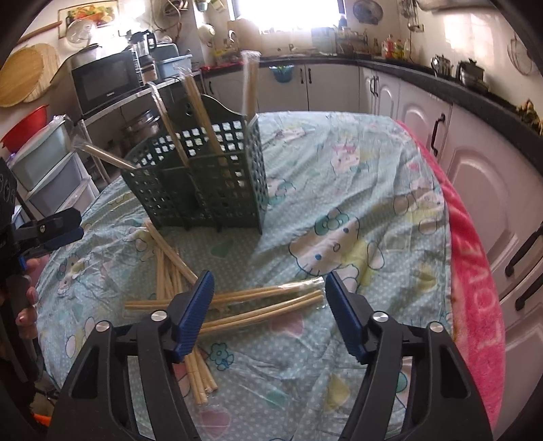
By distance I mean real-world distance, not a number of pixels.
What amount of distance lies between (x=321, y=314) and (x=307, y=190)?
0.583 feet

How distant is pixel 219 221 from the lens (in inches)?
10.11

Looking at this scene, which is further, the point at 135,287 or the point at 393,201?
the point at 393,201

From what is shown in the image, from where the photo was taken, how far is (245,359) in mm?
148

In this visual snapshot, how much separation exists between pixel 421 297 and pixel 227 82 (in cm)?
177.9

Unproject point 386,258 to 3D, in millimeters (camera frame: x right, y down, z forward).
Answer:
(125, 38, 196)

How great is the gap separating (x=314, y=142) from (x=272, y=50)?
1872 millimetres

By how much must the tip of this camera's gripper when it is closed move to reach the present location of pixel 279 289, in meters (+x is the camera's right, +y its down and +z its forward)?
(0.008, 0.024, 0.056)

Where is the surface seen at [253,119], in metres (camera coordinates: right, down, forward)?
(-0.018, -0.110, 0.201)

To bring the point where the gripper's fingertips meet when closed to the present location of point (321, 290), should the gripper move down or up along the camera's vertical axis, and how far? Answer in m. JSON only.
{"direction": "down", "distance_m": 0.026}

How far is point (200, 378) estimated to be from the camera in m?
0.13

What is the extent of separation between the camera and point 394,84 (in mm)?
609

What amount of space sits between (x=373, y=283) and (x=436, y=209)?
0.15 meters

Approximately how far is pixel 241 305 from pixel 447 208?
0.30 metres

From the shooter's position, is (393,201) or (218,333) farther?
(393,201)

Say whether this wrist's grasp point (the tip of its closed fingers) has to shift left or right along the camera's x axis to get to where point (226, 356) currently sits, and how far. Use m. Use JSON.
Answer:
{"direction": "left", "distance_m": 0.039}

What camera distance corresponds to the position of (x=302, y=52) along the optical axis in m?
1.38

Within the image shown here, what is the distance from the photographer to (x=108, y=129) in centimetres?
95.7

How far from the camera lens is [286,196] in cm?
28.7

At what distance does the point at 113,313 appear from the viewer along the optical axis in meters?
0.18

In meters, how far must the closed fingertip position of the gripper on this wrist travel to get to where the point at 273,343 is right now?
0.07

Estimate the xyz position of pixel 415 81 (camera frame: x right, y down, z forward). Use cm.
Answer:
(44.9, -43.8, 40.8)

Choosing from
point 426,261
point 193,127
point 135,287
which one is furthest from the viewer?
point 193,127

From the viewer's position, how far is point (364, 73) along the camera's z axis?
1021mm

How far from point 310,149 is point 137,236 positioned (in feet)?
1.10

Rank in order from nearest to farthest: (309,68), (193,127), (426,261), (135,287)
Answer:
(426,261) < (135,287) < (193,127) < (309,68)

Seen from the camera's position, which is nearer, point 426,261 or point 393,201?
point 426,261
